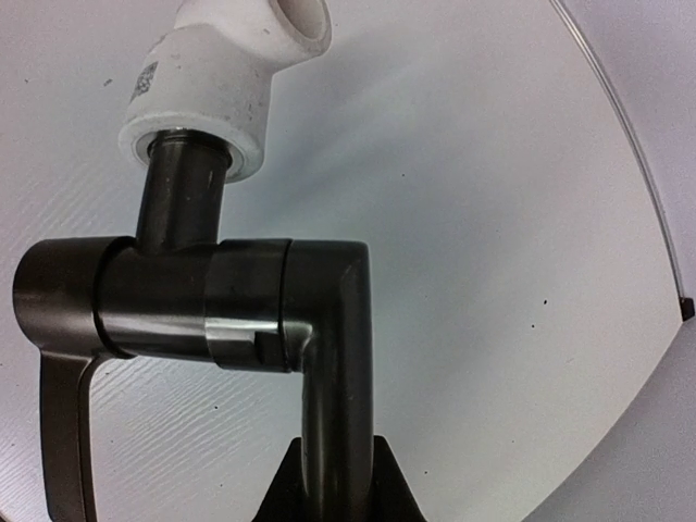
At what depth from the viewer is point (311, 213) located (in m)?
0.227

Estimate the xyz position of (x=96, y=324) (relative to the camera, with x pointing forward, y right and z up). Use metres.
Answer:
(0.065, -0.050, -0.013)

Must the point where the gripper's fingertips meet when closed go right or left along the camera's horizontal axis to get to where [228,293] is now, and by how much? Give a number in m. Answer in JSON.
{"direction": "left", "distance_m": 0.022}

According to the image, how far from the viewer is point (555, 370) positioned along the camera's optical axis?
0.283 meters

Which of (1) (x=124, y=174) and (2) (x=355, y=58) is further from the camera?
(2) (x=355, y=58)

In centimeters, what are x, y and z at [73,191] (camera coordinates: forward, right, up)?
(19.2, -16.8, 4.4)

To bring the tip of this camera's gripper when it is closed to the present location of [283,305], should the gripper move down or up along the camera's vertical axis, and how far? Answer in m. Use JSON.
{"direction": "up", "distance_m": 0.044}

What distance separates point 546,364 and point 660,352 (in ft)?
0.723

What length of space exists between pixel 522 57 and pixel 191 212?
1.002ft

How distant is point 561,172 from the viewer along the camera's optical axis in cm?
27.1

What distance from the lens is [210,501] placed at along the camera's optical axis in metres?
0.225

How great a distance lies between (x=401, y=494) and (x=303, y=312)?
0.043 meters

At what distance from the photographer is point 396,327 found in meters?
0.245

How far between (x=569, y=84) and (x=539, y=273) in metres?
0.177

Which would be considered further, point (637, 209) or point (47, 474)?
point (637, 209)

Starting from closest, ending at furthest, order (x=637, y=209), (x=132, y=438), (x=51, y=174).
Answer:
(x=51, y=174) → (x=132, y=438) → (x=637, y=209)

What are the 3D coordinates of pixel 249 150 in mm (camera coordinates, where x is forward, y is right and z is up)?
(83, -21, 26)

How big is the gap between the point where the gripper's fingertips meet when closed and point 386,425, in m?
0.173

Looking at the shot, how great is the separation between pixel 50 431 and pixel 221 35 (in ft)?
0.341

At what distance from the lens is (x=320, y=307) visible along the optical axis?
64 mm

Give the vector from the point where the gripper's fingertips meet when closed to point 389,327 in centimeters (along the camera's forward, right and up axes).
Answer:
(15.0, 3.1, 0.7)

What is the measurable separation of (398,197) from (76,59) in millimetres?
242

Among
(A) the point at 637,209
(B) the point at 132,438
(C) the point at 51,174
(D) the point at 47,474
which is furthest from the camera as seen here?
(A) the point at 637,209

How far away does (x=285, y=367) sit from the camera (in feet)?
0.220

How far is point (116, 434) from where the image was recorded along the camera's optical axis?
208 mm

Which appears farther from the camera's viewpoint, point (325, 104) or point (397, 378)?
point (397, 378)

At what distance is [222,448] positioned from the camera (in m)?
0.225
